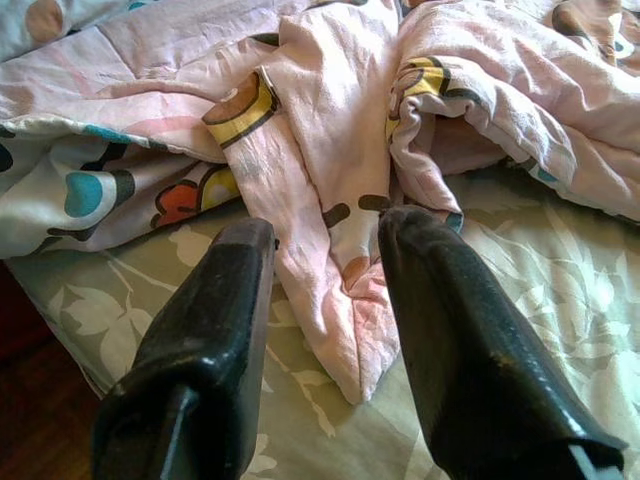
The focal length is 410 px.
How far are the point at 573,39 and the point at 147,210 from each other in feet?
1.479

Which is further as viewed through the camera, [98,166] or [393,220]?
[98,166]

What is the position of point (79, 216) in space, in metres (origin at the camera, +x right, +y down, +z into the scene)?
(-0.142, -0.012, 0.239)

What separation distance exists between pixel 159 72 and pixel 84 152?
0.126 m

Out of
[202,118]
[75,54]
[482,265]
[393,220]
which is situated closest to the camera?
[482,265]

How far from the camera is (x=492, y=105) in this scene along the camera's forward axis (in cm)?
24.2

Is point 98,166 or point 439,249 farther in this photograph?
point 98,166

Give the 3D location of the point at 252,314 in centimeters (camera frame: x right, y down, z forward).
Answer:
(-1.0, 1.2, 6.2)

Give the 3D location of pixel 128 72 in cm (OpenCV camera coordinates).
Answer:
(-15.5, -13.6, 32.9)

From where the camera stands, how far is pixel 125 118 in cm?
24.0

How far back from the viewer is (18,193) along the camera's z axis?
0.238 metres

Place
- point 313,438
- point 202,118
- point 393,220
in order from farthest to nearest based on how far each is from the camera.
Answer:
1. point 202,118
2. point 313,438
3. point 393,220

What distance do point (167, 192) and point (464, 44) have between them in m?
0.219

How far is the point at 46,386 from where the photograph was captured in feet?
2.313

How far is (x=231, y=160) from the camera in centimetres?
23.4

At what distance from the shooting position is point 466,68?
242 millimetres

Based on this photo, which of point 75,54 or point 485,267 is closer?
point 485,267

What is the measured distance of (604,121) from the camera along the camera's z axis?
287 mm

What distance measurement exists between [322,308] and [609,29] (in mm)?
493

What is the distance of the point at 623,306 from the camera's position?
0.278 meters

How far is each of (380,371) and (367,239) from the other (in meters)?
0.081

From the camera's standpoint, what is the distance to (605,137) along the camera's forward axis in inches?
11.49

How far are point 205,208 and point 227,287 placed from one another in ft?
0.714
